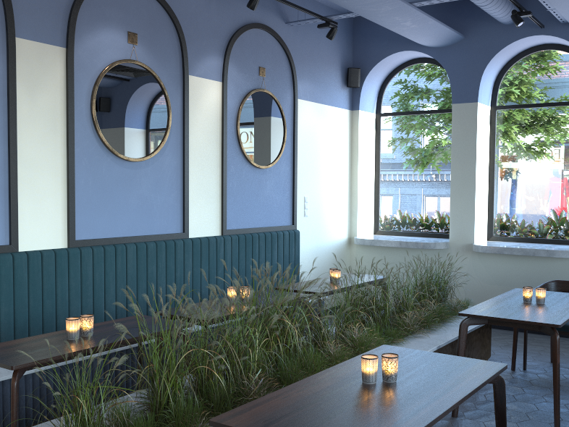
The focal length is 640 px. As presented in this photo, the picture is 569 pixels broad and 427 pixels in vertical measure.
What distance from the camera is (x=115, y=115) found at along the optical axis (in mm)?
5390

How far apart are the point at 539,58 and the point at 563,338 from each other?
3.30 meters

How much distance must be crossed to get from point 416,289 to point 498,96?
348 centimetres

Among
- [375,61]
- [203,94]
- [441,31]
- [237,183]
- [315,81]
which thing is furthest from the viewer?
[375,61]

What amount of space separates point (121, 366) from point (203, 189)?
2.06 metres

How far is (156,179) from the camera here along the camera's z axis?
5.79 meters

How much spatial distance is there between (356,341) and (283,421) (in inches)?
85.5

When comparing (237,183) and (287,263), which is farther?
(287,263)

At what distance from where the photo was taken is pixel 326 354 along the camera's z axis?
417cm

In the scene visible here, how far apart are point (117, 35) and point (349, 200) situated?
4.09 meters

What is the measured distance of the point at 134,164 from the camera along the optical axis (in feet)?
18.3

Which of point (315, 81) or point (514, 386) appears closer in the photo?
point (514, 386)

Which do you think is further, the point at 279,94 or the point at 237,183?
the point at 279,94

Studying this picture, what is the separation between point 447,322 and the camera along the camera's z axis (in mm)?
5440

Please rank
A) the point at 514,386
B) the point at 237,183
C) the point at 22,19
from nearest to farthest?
the point at 22,19 < the point at 514,386 < the point at 237,183

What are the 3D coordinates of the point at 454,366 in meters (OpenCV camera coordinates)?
(0.84, 0.76, 3.13)

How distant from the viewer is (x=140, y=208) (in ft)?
18.5

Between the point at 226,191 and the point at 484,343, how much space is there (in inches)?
114

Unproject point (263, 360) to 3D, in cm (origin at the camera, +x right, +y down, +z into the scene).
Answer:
(-12, 86, 375)

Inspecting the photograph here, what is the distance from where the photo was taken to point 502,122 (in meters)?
7.87

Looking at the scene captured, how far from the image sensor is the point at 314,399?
2.65 m

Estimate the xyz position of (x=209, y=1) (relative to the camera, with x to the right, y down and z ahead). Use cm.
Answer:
(-72, -205, 628)

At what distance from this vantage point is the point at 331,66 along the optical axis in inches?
319
